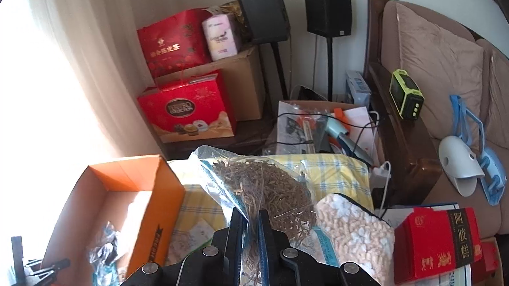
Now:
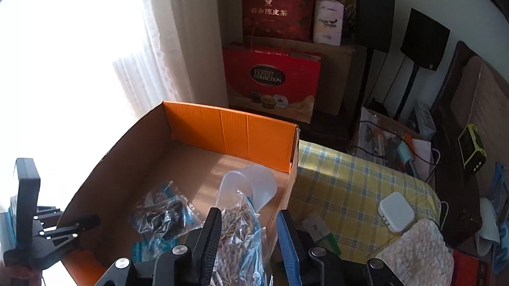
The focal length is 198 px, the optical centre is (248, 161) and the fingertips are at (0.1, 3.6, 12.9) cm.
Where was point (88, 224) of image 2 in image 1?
[61, 265]
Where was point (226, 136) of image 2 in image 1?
[132, 178]
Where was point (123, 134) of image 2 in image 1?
[68, 196]
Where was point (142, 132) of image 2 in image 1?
[81, 191]
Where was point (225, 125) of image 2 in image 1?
[127, 171]
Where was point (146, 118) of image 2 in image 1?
[79, 181]
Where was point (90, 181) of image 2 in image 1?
[55, 234]
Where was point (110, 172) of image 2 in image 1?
[67, 224]
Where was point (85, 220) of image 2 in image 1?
[59, 262]
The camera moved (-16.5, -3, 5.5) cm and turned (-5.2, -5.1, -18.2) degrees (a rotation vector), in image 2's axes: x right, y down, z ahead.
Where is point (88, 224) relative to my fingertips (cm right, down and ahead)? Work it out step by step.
In image 1: (61, 265)
Lens distortion: too large to triangulate
Depth by eye ≈ 20.7 cm
Right of the camera ≈ -23.4 cm
Down from the camera ≈ 9.2 cm
Offset = (right, down, depth) - fingertips = (-23.4, 9.2, 20.7) - (0.1, 3.6, 12.9) = (-23.5, 5.6, 7.8) cm
Is that point where the fingertips would close? no
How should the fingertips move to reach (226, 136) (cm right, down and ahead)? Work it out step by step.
In image 1: (132, 178)
Lens distortion: too large to triangulate
Depth by eye ≈ 31.1 cm
Right of the camera ≈ -3.6 cm
Down from the camera ≈ -4.0 cm
Offset = (right, down, depth) - fingertips = (-3.6, -4.0, 31.1) - (0.1, 3.6, 12.9) = (-3.7, -7.6, 18.2) cm
Is that point where the fingertips would close? no
